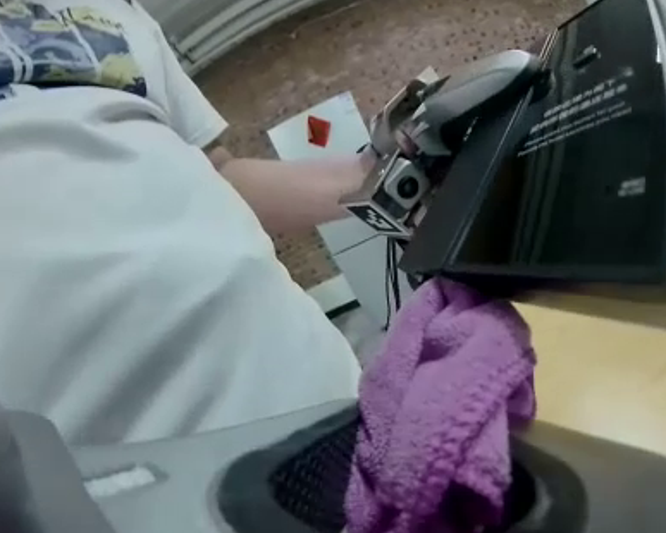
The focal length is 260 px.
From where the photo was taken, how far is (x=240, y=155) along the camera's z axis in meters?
2.00

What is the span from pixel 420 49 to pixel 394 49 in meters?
0.19

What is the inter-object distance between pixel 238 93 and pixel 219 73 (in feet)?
0.83

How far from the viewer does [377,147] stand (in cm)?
20.9

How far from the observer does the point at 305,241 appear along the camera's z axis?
2.15 m

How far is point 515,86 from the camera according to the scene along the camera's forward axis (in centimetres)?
9.8

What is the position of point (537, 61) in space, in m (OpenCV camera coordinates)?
(0.096, -0.110, 0.087)

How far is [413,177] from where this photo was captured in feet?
0.61

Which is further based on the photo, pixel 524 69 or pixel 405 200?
pixel 405 200

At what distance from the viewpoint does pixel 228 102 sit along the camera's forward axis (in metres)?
1.88

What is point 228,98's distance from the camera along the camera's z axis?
1.87 meters

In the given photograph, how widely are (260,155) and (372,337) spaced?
158.4 centimetres

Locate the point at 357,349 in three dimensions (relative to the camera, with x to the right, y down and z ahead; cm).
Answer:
(15.0, 57.0, 174.4)

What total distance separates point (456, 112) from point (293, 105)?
6.691 ft

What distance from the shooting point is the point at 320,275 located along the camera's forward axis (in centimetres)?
224.4

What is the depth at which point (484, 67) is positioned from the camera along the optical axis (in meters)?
0.11

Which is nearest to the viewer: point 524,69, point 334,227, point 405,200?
point 524,69

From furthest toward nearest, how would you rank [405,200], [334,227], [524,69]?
[334,227]
[405,200]
[524,69]

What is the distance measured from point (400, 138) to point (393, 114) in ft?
0.07

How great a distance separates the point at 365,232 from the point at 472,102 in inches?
53.88

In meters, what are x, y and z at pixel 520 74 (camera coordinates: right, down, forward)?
(0.087, -0.100, 0.093)

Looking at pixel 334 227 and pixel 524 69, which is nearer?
pixel 524 69
